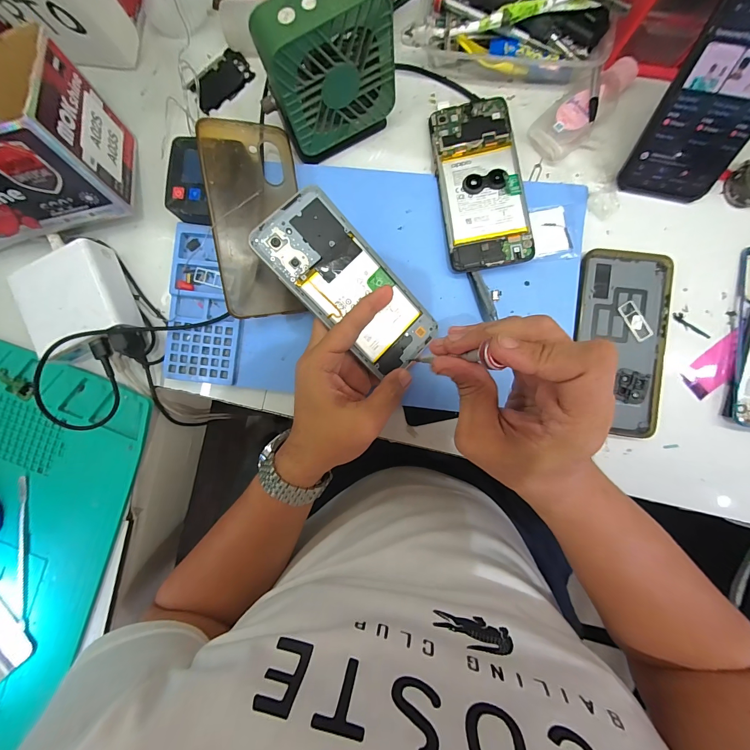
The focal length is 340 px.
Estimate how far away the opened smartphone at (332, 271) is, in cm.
28.6
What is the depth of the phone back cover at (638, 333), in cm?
31.5
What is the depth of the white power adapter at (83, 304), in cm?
32.6
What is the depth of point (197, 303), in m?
0.323
